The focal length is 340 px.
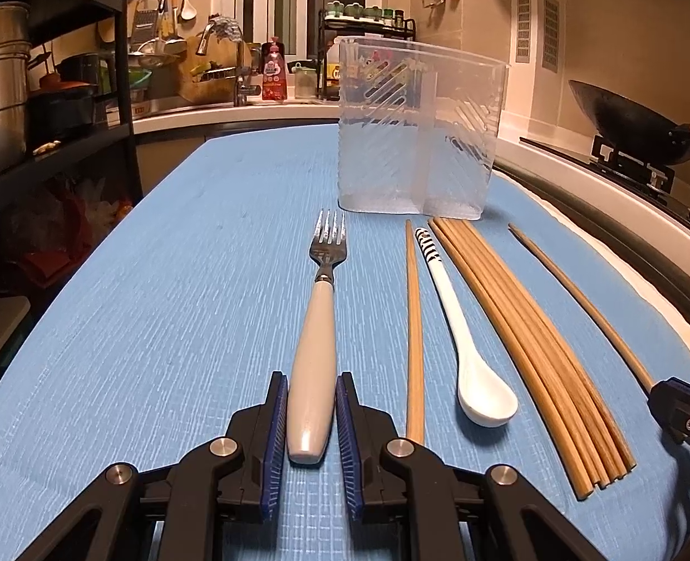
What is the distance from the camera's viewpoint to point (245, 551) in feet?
0.239

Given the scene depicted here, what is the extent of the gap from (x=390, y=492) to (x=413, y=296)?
5.08 inches

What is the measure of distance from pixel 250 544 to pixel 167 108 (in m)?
1.567

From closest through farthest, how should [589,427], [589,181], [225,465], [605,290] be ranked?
1. [225,465]
2. [589,427]
3. [605,290]
4. [589,181]

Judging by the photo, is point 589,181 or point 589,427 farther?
point 589,181

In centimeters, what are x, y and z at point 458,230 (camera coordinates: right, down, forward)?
(9.4, -4.2, 27.0)

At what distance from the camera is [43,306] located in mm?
446

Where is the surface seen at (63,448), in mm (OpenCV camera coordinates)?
(-107, 64, 86)

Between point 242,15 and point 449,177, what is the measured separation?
151.8cm

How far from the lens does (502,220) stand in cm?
31.5

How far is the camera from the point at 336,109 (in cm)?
87.8

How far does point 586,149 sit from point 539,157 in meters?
0.692

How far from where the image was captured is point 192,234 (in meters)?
0.246

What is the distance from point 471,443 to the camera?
111mm

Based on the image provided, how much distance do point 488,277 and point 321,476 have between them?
0.532 feet

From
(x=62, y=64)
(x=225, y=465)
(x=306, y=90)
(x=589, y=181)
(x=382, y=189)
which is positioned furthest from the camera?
(x=306, y=90)

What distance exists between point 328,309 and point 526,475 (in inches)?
4.55

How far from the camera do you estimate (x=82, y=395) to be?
0.109m

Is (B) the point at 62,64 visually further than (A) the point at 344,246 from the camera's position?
Yes

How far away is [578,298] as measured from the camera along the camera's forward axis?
0.661ft

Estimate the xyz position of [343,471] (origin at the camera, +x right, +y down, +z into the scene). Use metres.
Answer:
(0.001, 0.058, 0.092)

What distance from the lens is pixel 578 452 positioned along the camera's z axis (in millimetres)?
101

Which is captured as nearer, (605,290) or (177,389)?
(177,389)
